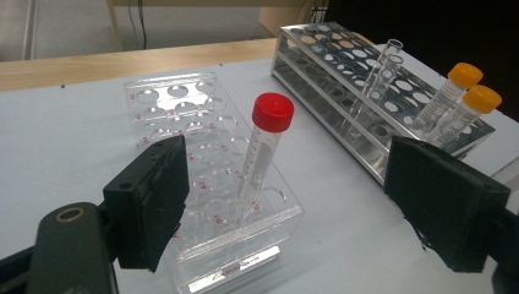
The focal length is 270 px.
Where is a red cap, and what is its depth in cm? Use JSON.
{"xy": [273, 113], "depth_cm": 13.2}
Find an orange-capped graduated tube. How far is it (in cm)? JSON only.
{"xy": [464, 76], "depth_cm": 20.7}
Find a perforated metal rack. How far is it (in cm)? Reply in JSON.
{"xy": [324, 59], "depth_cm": 30.3}
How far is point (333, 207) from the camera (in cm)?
25.3
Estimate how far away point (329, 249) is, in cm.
22.3
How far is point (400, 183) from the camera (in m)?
0.092
